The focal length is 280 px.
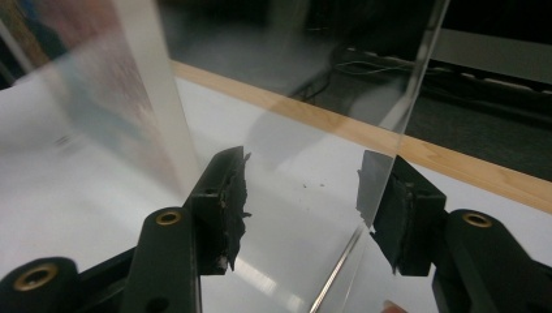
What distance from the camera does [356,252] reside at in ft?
0.71

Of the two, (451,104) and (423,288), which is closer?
(423,288)

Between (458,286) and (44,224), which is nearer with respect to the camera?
(458,286)

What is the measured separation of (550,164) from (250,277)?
1.54m

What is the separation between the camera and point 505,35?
1352 mm

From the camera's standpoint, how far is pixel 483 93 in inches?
63.40

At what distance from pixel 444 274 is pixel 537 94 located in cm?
212.4

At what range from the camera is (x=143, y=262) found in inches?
2.16

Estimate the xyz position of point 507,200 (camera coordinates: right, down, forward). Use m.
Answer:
(0.208, 0.040, 0.252)

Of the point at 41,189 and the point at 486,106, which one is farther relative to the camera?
the point at 486,106

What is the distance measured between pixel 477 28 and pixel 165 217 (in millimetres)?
1769

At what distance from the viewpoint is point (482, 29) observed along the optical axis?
53.90 inches

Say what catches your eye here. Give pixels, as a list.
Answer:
- clear sheet [293,98]

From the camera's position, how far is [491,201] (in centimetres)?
25.1

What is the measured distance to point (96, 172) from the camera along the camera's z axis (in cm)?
28.6

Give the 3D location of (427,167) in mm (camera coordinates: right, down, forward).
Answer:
(167, 13, 310)

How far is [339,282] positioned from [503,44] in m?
1.68

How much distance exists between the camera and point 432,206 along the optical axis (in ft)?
0.23
